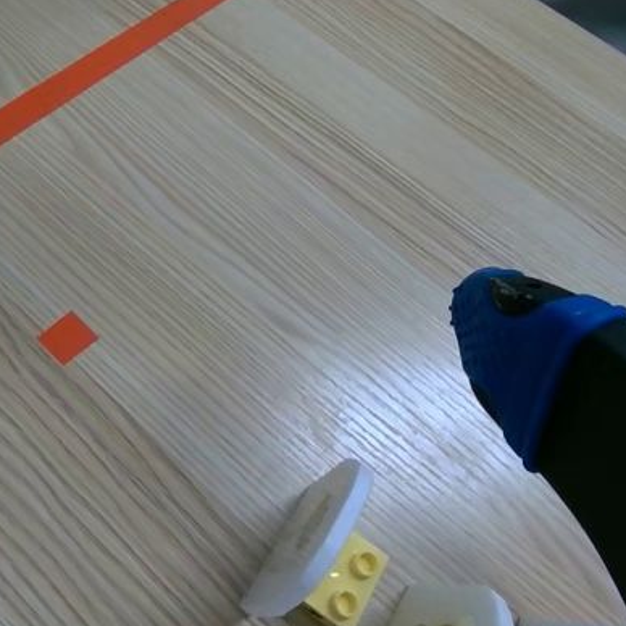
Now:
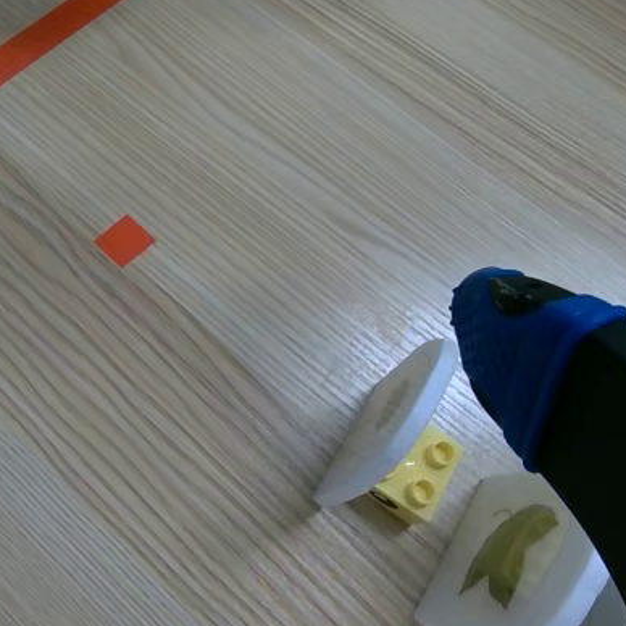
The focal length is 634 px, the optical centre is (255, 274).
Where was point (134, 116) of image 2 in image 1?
[84, 212]
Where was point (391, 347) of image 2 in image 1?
[323, 450]
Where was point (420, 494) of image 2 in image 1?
[343, 606]
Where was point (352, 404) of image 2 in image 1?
[284, 508]
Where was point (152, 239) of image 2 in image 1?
[95, 336]
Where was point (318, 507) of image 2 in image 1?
[246, 615]
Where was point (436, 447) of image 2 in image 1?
[360, 557]
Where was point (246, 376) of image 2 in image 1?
[180, 478]
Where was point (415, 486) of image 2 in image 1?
[339, 598]
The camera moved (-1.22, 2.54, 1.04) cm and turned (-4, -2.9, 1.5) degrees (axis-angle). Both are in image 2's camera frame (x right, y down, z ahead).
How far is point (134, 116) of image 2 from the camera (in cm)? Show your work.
In image 1: (84, 212)
Lens distortion: small
With the camera's turn undone = (84, 212) rotated by (4, 2.9, -1.5) degrees = (114, 172)
Parallax in y = 172 - 116 = 56 px
Pixels from centre = 172 - 274 = -102 px
Depth = (focal length * move down - pixels from centre * move ahead) / parallax = (634 * 2.54 - (-102) * 1.04) / 56 = (1610.36 - (-106.08)) / 56 = 1716.44 / 56 = 30.7 cm
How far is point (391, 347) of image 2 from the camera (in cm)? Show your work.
In image 1: (323, 450)
Lens distortion: small
With the camera's turn undone = (323, 450) rotated by (4, 2.9, -1.5) degrees = (358, 402)
Parallax in y = 402 - 347 = 55 px
Pixels from centre = 402 - 274 = 128 px
Depth = (focal length * move down - pixels from centre * move ahead) / parallax = (634 * 2.54 - 128 * 1.04) / 55 = (1610.36 - 133.12) / 55 = 1477.24 / 55 = 26.9 cm
